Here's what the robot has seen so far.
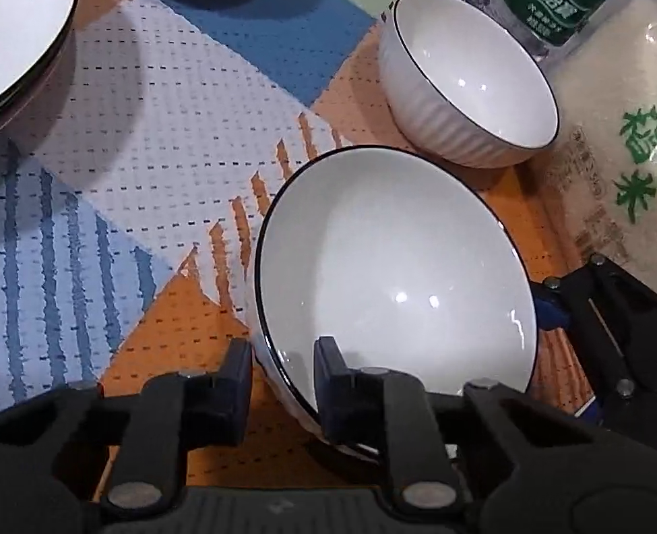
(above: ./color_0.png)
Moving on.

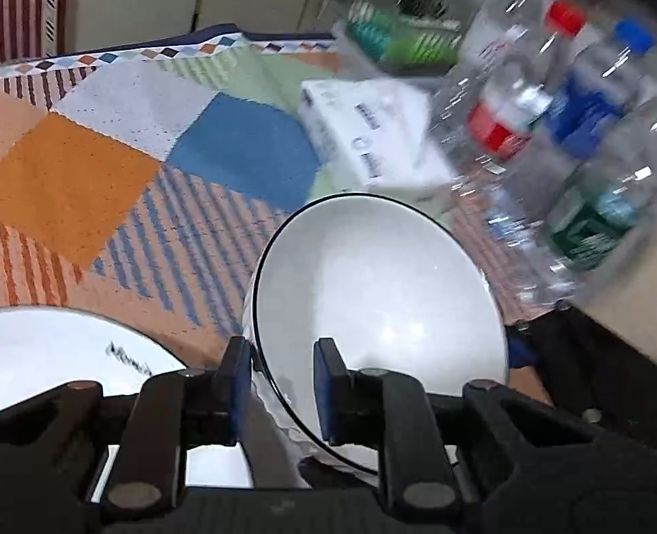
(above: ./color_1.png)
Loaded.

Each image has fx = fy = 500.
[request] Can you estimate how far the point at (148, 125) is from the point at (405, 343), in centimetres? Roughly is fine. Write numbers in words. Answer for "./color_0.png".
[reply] fifteen centimetres
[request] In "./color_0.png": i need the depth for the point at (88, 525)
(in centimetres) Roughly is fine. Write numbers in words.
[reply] five centimetres
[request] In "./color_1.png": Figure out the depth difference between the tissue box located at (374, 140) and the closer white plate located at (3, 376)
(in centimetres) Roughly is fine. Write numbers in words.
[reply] eighteen centimetres
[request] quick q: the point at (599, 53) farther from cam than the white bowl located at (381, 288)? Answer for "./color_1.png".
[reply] yes
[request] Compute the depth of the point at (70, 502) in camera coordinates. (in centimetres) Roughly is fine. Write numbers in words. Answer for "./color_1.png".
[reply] five centimetres
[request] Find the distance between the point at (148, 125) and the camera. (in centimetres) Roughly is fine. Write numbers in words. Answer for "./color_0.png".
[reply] twenty-two centimetres
